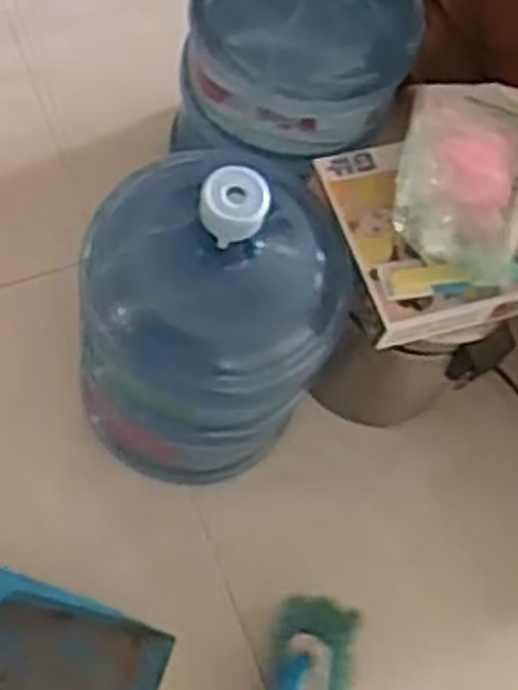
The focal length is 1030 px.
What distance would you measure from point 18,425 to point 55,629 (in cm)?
25.1

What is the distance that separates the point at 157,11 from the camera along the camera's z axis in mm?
1422

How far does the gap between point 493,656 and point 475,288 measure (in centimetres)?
49.9

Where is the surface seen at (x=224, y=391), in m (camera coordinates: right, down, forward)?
(-0.032, 0.040, 0.941)

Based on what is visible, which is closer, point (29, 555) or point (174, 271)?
point (174, 271)

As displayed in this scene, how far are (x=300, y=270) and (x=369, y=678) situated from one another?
1.652ft

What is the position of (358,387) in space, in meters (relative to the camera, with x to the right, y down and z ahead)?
(0.117, 0.048, 1.265)

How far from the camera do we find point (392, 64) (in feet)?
3.57

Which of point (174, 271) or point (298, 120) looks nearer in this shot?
point (174, 271)

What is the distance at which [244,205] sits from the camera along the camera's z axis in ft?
2.78

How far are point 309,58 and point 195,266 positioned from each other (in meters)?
0.32

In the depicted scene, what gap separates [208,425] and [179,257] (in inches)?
6.64

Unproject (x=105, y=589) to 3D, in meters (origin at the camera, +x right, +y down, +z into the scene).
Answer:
(-0.179, 0.279, 1.221)

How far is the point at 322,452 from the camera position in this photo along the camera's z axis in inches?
50.68

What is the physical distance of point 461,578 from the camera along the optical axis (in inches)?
51.33

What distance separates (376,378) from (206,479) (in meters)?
0.23

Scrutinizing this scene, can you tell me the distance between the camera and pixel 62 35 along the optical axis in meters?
1.45

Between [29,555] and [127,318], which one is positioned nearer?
[127,318]

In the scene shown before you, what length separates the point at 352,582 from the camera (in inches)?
50.00

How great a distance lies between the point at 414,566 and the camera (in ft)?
4.26

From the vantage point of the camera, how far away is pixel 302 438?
1.28 metres
